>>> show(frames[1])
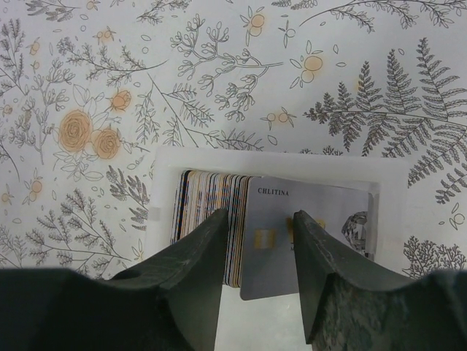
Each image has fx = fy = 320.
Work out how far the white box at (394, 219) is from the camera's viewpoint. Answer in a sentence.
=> The range from the camera to the white box at (394, 219) is 18.3 centimetres.
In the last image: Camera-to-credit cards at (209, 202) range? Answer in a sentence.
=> The depth at the credit cards at (209, 202) is 15.4 centimetres.
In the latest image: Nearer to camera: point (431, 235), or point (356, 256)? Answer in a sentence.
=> Weighing point (431, 235) against point (356, 256) for camera distance, the nearer is point (356, 256).
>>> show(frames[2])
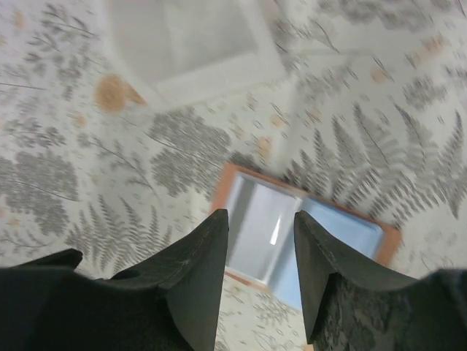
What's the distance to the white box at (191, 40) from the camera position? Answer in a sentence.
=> The depth of the white box at (191, 40) is 29.8 centimetres.
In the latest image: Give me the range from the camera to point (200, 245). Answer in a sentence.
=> In camera coordinates, point (200, 245) has a depth of 9.9 centimetres.
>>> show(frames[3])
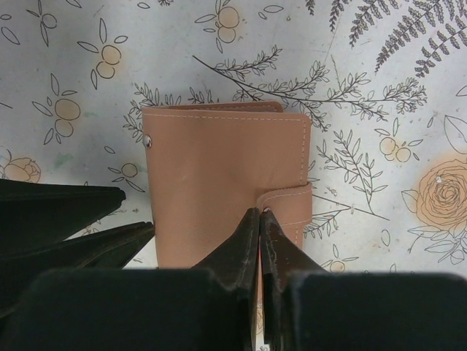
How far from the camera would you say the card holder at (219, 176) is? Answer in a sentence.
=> Judging by eye, the card holder at (219, 176) is 15.6 centimetres from the camera.
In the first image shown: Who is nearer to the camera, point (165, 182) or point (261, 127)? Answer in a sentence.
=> Of point (165, 182) and point (261, 127), the one in front from the camera's view is point (165, 182).
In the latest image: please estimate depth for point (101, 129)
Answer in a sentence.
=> Point (101, 129) has a depth from the camera of 17.2 centimetres.
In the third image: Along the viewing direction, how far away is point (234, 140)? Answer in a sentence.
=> Seen from the camera, point (234, 140) lies at a depth of 15.2 centimetres.
